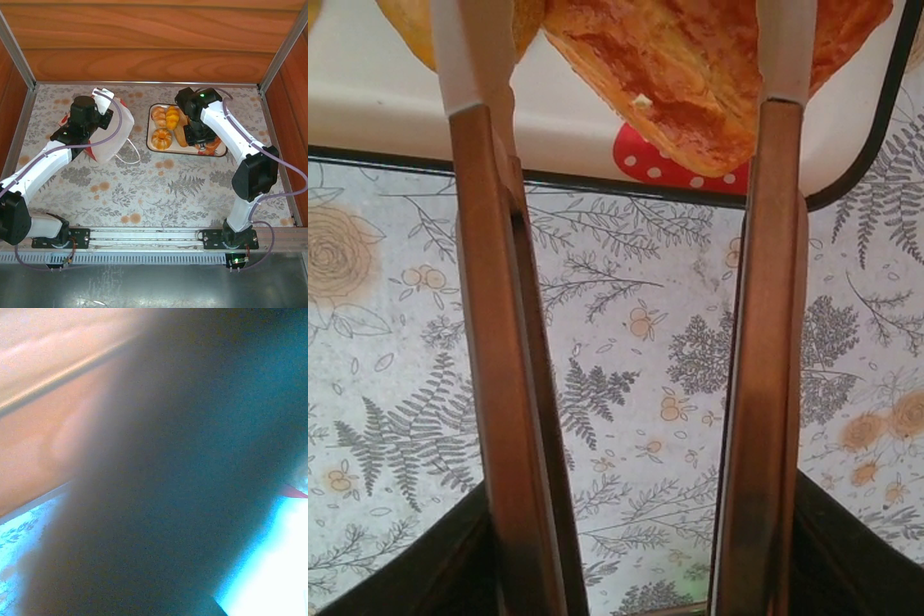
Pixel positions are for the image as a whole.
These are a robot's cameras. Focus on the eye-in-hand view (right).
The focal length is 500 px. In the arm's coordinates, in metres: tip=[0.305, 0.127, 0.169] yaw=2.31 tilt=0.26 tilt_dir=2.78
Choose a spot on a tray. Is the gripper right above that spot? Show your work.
Tray: pixel (348, 116)
Where the gripper would land: (560, 267)
Offset right in the picture: about -0.080 m
Offset up in the picture: about 0.071 m
Picture right, in the arm's axes = (cos(yaw), sin(yaw)) = (cos(2.31), sin(2.31)) = (-0.674, 0.739)
Picture up, in the arm's axes = (-sin(yaw), cos(yaw)) = (-0.739, -0.674)
Move = offset right * picture right + offset up * picture up = -0.080 * (-0.674, 0.739) + 0.071 * (-0.739, -0.674) = (0.001, -0.107) m
Goal = tip + move = (0.305, 0.127) + (0.001, -0.107) = (0.306, 0.020) m
Distance to move = sqrt(0.001^2 + (-0.107)^2) = 0.107 m
Lined up (within 0.02 m)? 0.107 >= 0.02, so no
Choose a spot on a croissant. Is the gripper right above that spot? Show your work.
Croissant: pixel (695, 92)
Where the gripper would land: (560, 267)
Offset right in the picture: about 0.055 m
Offset up in the picture: about 0.077 m
Picture right, in the arm's axes = (cos(yaw), sin(yaw)) = (cos(2.31), sin(2.31)) = (-0.674, 0.739)
Picture up, in the arm's axes = (-sin(yaw), cos(yaw)) = (-0.739, -0.674)
Move = offset right * picture right + offset up * picture up = 0.055 * (-0.674, 0.739) + 0.077 * (-0.739, -0.674) = (-0.094, -0.011) m
Goal = tip + move = (0.305, 0.127) + (-0.094, -0.011) = (0.211, 0.116) m
Distance to move = sqrt((-0.094)^2 + (-0.011)^2) = 0.095 m
Lined up (within 0.02 m)? 0.095 >= 0.02, so no
